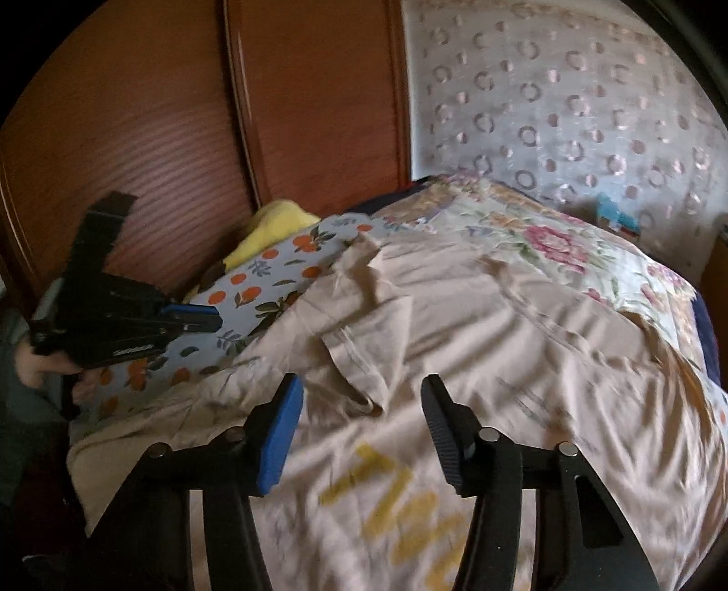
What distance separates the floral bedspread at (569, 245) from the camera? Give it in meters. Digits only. 0.742
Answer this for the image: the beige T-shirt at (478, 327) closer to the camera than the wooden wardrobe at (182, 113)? Yes
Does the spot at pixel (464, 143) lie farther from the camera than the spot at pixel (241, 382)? Yes
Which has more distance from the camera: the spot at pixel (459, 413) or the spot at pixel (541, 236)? spot at pixel (541, 236)
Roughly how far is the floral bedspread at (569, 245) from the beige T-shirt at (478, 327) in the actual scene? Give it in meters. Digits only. 0.812
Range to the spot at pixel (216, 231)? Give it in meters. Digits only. 0.709
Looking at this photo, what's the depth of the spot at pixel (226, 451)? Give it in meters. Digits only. 0.071
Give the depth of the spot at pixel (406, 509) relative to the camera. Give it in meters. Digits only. 0.135
